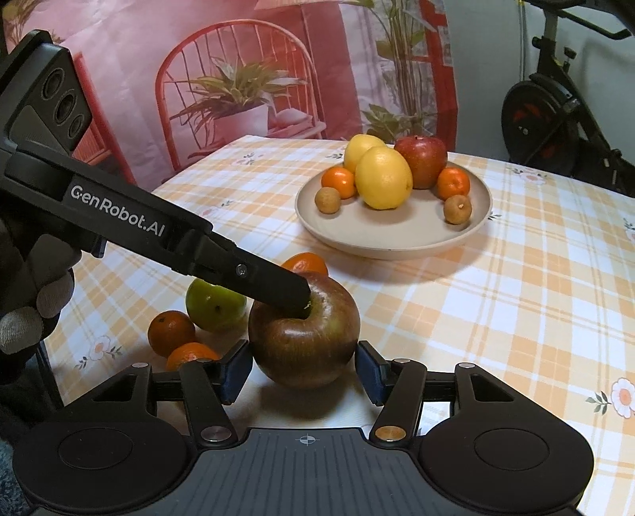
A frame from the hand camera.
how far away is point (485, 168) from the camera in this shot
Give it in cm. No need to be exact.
The camera is 33 cm from point (485, 168).
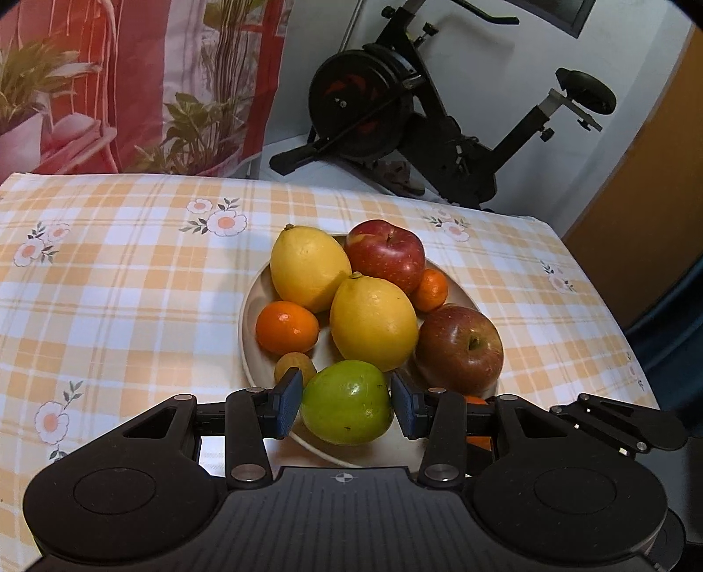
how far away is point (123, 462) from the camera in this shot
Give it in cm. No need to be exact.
The camera is 5 cm from point (123, 462).
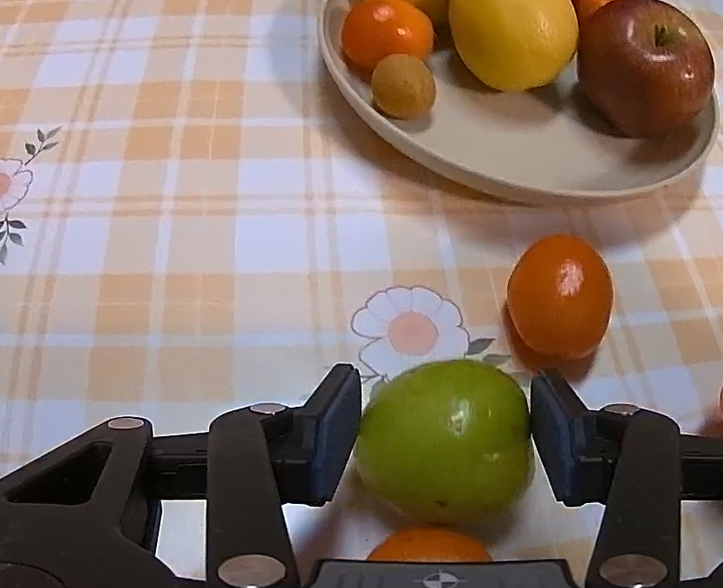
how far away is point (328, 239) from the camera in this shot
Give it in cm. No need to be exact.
The camera is 24 cm from point (328, 239).
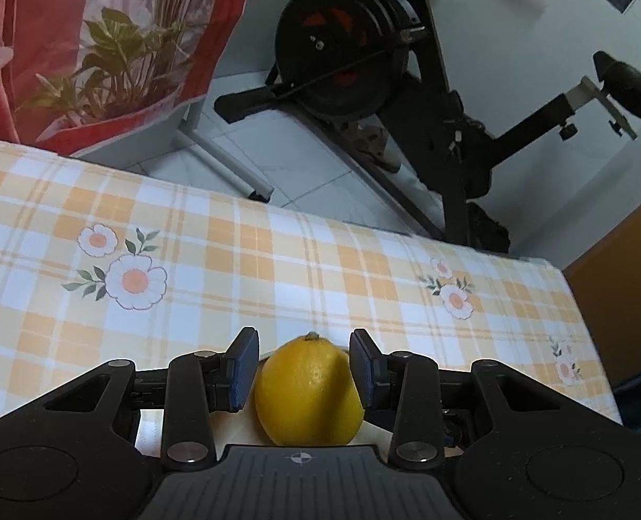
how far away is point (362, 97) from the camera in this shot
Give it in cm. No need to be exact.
The camera is 110 cm from point (362, 97).
